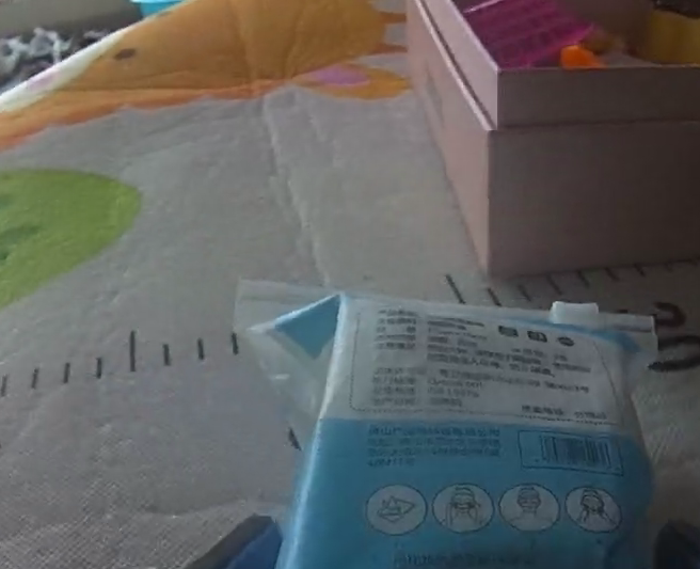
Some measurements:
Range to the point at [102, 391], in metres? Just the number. 0.218
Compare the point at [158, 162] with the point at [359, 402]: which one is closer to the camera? point at [359, 402]
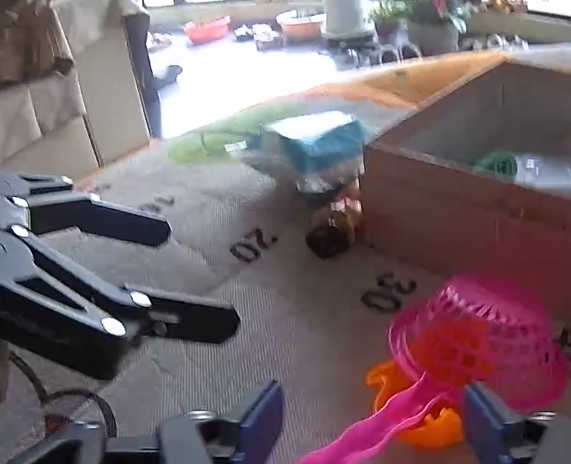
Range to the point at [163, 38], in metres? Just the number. 3.733
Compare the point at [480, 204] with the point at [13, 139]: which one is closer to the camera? point at [480, 204]
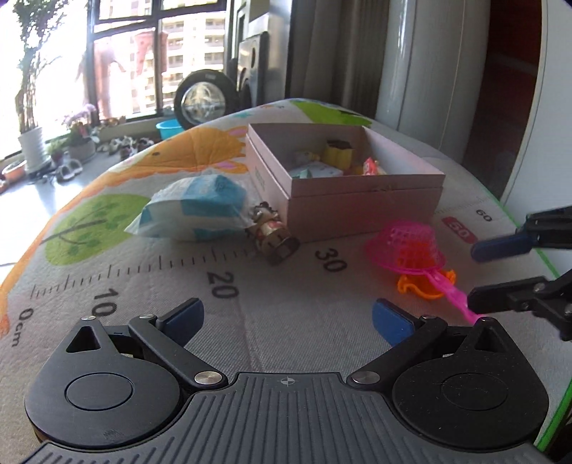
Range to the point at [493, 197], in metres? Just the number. 0.400
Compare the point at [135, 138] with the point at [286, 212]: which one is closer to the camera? point at [286, 212]
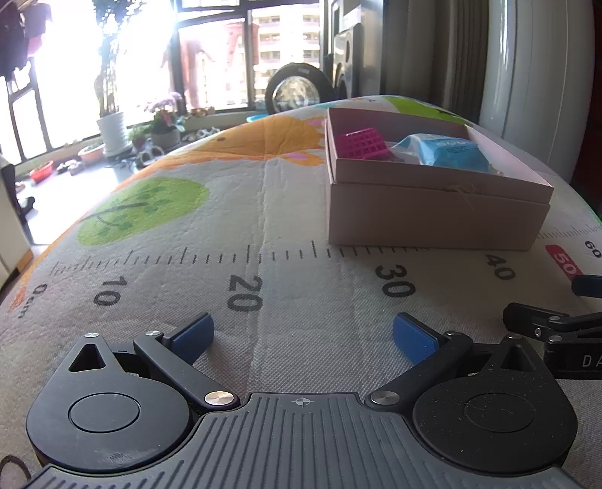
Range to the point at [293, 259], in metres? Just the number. 0.202
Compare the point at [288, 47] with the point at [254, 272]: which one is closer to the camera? point at [254, 272]
